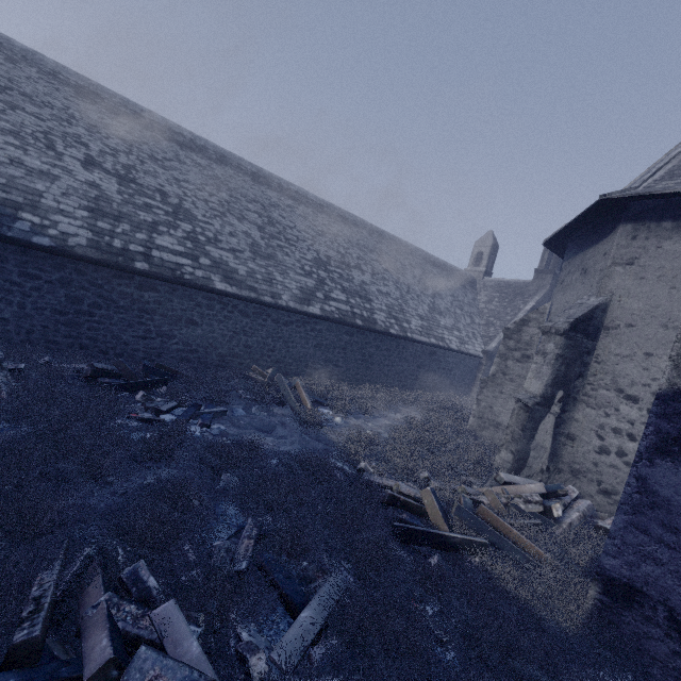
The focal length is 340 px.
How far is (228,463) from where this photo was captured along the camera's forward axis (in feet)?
18.2

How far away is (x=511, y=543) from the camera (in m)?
5.06

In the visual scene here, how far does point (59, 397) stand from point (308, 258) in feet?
33.8

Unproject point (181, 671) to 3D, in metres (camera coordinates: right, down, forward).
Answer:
(-1.05, 2.18, 2.24)

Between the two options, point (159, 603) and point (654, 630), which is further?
point (654, 630)

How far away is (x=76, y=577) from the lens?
2988 mm

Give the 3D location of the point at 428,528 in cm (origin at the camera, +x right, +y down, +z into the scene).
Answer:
(130, 278, 504)

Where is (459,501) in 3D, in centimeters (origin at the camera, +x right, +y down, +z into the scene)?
(203, 276, 583)

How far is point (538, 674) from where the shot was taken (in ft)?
10.3

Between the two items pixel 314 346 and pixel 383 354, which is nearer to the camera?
pixel 314 346

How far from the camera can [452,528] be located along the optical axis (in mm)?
5133

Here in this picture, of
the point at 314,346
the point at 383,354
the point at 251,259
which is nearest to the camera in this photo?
the point at 251,259

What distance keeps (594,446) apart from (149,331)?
11728 mm

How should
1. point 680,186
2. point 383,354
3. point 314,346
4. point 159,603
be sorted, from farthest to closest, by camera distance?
1. point 383,354
2. point 314,346
3. point 680,186
4. point 159,603

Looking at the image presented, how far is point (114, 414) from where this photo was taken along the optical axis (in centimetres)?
630

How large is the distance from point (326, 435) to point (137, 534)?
17.3ft

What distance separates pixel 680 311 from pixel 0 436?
39.4 ft

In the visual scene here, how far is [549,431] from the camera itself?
26.6 ft

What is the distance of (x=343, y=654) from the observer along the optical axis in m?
2.88

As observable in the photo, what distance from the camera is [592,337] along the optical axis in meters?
7.99

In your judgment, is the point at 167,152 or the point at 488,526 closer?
the point at 488,526

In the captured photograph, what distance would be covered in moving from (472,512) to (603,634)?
6.53ft

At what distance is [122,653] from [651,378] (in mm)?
9531
